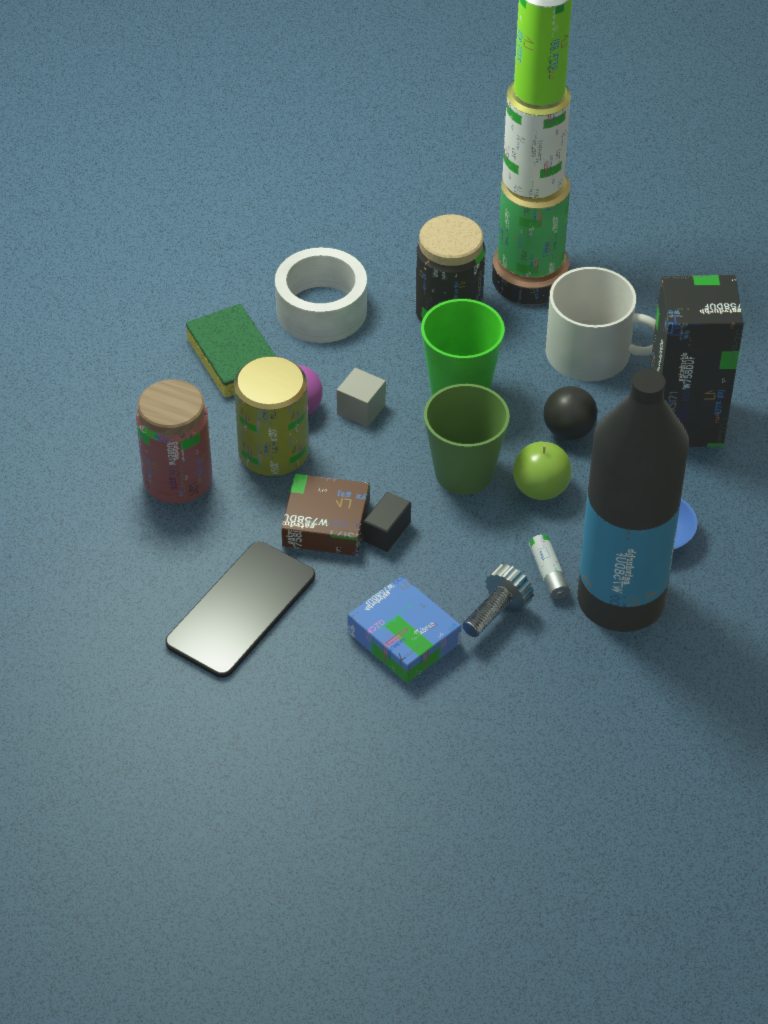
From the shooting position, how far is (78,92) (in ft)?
9.487

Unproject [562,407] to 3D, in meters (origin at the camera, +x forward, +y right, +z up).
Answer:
(2.485, 0.185, 0.108)

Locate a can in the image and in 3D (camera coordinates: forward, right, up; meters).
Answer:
(535,146), at (2.495, 0.158, 0.381)

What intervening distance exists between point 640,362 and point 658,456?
43.7 centimetres

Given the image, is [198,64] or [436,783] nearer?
[436,783]

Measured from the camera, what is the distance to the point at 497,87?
2.900 m

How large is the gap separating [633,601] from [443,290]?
1.464ft

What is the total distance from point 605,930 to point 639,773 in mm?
174

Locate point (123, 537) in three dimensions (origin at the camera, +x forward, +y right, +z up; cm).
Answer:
(243.5, -26.5, -2.6)

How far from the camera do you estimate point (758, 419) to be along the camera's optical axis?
2.545 meters

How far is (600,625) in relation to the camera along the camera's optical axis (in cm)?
236.2

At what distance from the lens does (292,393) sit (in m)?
2.416

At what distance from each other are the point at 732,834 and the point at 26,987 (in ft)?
2.145

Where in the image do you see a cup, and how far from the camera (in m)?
(461, 343), 2.552 m

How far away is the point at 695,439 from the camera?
2.509 meters

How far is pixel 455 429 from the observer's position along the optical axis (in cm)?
248.9

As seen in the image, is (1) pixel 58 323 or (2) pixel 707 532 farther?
(1) pixel 58 323

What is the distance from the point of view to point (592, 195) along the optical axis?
2774mm

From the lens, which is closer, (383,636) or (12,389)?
(383,636)
